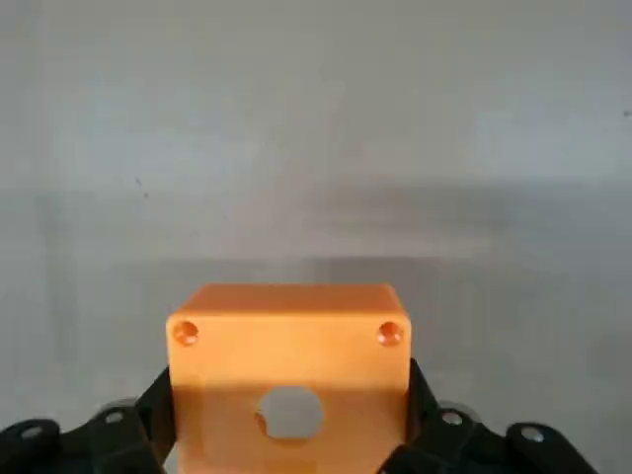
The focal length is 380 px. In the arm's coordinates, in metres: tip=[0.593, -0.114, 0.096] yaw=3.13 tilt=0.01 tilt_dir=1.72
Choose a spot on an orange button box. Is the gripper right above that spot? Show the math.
Orange button box: pixel (227, 350)
Spot straight below the gripper: (307, 298)
Error right in the image ≈ -0.018 m
Error up in the image ≈ 0.023 m (measured parallel to the ground, though from here the point appears below the landing spot)
Image right, in the arm's axes = (cos(yaw), sin(yaw)) = (cos(3.13), sin(3.13)) = (-1.000, 0.012)
Image up, in the arm's axes = (-sin(yaw), cos(yaw)) = (-0.012, -1.000)
Move = error right · image right + error up · image up = -0.018 · (-1.000, 0.012) + 0.023 · (-0.012, -1.000) = (0.018, -0.023) m
Target = tip + move = (0.593, -0.114) + (0.018, -0.023) = (0.611, -0.137) m
Distance to move = √(0.018² + (-0.023)²) = 0.029 m
Lined up (within 0.02 m)? 0.029 ≥ 0.02, so no
